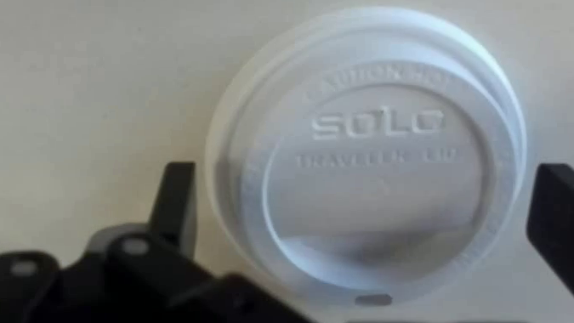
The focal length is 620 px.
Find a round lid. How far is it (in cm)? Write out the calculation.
Position in the image: (363, 163)
Edges: (258, 265), (479, 44)
Span in the image = √((479 − 258)² + (265 − 44)²) = 313 px
Physical span ≈ 8.9 cm
Depth = focal length × physical span / span in the image = 620 × 8.9 / 313 = 17.6 cm
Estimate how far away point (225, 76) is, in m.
0.17
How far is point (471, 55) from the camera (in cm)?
16.8
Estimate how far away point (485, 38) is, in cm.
17.2
